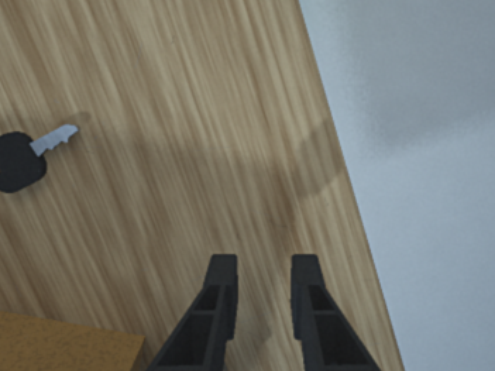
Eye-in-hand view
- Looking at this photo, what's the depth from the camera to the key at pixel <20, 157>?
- 13.2 cm.
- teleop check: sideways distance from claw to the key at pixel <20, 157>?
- Left by 9.4 cm.
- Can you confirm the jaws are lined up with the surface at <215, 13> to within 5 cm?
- No.
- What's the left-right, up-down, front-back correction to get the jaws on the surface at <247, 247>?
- Left by 0.7 cm, up by 0.0 cm, forward by 2.2 cm.
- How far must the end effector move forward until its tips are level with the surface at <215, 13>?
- 2.5 cm.
